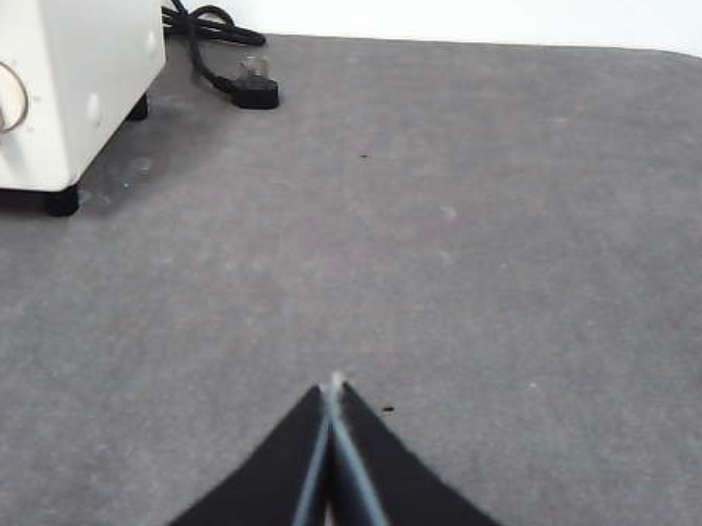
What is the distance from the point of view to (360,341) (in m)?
0.327

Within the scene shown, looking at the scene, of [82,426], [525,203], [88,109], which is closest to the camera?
[82,426]

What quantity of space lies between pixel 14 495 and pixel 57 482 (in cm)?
1.4

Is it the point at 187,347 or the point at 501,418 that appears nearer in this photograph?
the point at 501,418

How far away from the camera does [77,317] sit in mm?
327

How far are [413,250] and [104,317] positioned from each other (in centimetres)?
16.8

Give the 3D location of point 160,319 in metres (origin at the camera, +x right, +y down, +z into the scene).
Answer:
(-0.089, 0.027, 0.330)

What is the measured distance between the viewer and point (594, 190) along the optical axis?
0.472 meters

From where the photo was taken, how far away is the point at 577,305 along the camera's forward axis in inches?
14.27

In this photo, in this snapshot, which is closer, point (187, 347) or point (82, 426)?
point (82, 426)

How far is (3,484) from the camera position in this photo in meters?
0.248

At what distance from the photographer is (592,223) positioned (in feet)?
1.426

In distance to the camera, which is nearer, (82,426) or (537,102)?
(82,426)

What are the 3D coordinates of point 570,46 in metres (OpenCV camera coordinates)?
(0.226, -0.224, 0.738)

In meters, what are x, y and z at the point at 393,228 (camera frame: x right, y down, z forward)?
(0.025, -0.020, 0.414)

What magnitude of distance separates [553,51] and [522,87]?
0.412 feet

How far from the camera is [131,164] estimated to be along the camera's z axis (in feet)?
1.506

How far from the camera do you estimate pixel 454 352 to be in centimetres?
32.6

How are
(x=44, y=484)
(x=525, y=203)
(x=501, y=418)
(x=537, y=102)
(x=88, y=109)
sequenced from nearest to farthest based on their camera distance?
1. (x=44, y=484)
2. (x=501, y=418)
3. (x=88, y=109)
4. (x=525, y=203)
5. (x=537, y=102)

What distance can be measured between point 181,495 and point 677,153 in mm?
442

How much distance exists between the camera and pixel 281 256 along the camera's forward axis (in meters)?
0.382

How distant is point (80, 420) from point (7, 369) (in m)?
0.046

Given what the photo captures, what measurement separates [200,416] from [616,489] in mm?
161
